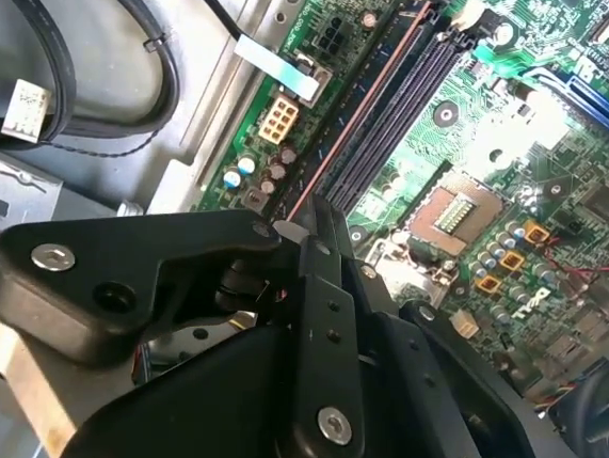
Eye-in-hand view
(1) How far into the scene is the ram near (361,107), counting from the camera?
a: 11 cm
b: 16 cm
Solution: b
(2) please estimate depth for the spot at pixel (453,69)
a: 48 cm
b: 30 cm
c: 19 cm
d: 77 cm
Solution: c
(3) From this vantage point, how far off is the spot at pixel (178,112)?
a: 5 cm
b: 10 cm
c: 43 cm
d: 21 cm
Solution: d
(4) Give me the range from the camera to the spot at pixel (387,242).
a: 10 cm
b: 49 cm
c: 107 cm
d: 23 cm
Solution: d
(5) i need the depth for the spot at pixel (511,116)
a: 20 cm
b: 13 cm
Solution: a
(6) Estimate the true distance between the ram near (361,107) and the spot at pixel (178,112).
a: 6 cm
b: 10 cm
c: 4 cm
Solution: b
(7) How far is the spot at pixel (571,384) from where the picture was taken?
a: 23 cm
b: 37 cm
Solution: a
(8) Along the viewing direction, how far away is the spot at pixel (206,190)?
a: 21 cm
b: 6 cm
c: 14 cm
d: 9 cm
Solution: a
